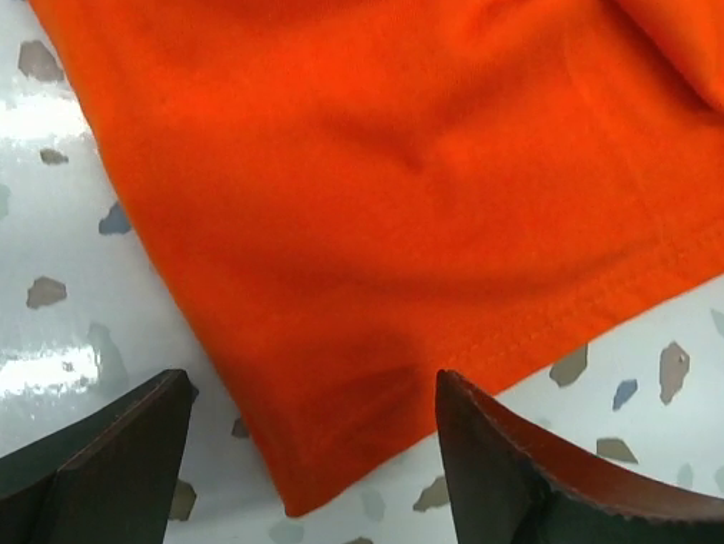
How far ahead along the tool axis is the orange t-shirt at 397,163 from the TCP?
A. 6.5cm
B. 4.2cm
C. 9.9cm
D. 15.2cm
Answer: B
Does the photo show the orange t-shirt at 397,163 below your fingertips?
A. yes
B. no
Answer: B
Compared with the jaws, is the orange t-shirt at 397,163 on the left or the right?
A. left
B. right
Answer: B
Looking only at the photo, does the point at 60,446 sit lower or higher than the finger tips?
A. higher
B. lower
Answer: B
